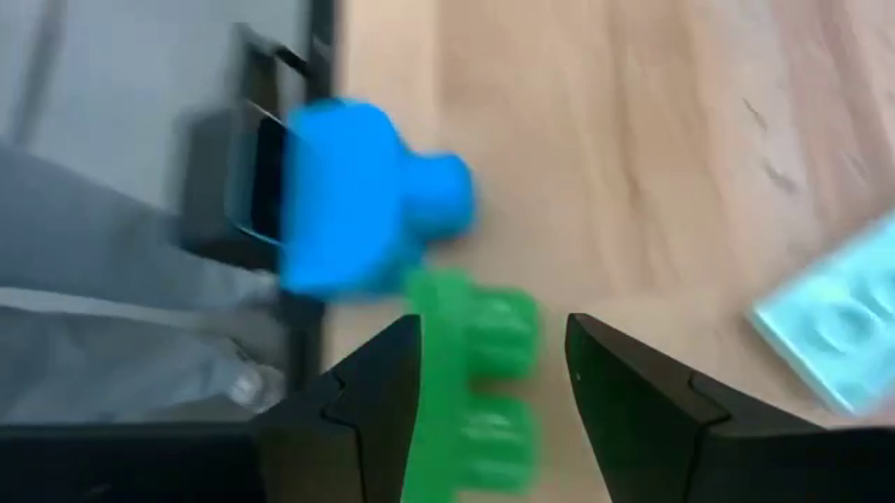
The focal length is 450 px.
- Could you work out how far sideways the hand needs to shift to line up with the blue brick at column 350, row 196 in centimeters?
= 4.1 to the left
- Please report the distance between the fingertips and the green brick at column 473, row 366. Measure in centimeters. Just the number.
= 2.2
- What distance along the pointing axis separates the jaws from the blue brick at column 350, row 196 in centimeters? Just the number.
= 4.2
